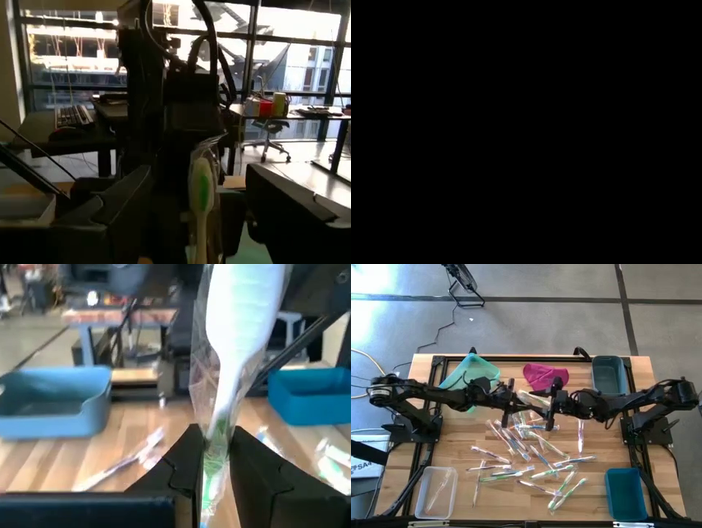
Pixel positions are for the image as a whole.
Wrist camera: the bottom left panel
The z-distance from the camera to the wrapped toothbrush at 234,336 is 0.081 m.
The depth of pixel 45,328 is 4.557 m.
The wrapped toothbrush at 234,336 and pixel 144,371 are 0.635 m apart.
